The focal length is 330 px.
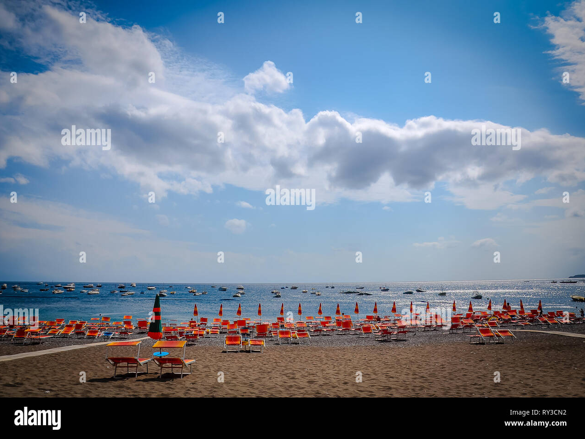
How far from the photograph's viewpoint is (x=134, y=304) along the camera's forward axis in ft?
239

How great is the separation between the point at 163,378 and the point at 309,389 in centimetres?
409

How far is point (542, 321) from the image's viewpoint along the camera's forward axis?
2414 centimetres

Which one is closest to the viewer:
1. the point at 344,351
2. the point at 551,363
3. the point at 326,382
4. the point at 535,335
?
the point at 326,382

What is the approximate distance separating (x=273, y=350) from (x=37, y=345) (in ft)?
38.2

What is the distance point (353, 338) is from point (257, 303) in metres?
60.1

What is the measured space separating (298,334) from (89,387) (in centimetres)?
1171

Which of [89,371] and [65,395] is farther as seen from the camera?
[89,371]

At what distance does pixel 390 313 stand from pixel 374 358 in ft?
146

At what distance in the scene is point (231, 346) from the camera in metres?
16.3

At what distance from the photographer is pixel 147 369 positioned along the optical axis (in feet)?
32.2

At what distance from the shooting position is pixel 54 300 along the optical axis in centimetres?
7792

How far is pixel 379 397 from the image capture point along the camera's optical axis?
7384 millimetres

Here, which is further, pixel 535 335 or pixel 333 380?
pixel 535 335

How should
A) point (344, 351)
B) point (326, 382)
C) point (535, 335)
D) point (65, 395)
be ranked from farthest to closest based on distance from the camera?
point (535, 335), point (344, 351), point (326, 382), point (65, 395)

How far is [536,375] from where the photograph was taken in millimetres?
9189

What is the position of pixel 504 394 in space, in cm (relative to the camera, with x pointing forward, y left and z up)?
(748, -480, -397)

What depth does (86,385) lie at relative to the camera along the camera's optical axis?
26.7 ft

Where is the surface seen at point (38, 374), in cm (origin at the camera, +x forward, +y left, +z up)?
(923, 718, -438)

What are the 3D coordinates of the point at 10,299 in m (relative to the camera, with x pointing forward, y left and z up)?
(78.79, 67.95, -19.39)

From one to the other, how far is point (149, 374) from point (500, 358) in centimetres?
1191

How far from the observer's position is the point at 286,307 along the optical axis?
71.3 m
